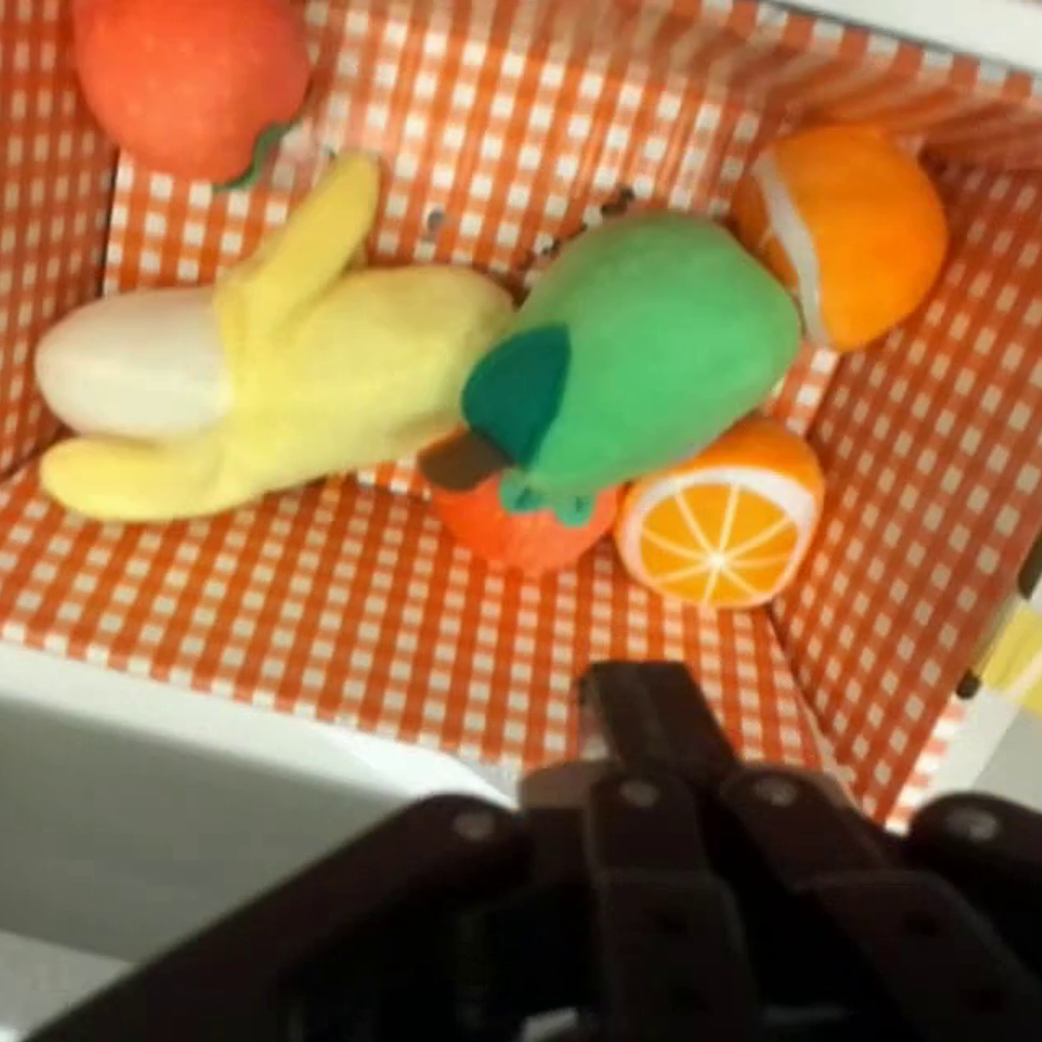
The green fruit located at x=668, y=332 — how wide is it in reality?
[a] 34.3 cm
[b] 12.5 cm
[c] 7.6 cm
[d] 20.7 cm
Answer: [c] 7.6 cm
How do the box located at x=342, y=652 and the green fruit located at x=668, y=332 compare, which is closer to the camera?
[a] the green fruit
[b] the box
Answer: [a] the green fruit
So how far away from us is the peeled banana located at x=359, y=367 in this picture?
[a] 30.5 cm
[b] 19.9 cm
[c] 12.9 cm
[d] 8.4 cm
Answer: [a] 30.5 cm
